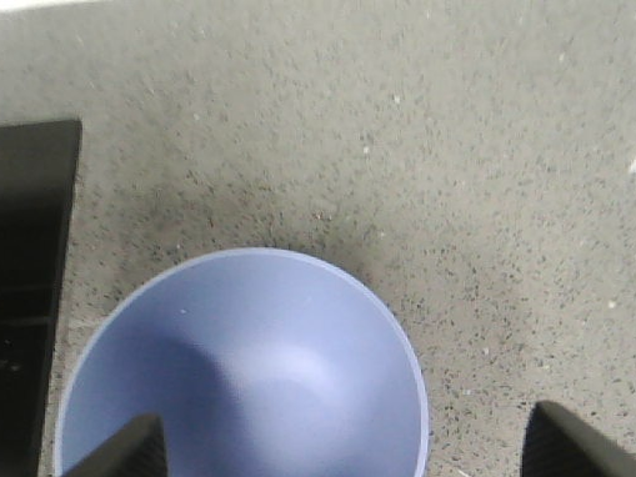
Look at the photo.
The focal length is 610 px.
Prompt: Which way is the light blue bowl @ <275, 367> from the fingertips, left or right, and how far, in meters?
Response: 0.035 left

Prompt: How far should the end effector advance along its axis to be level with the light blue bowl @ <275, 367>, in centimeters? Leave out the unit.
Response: 17.9

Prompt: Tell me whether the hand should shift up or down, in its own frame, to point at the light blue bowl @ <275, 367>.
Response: down

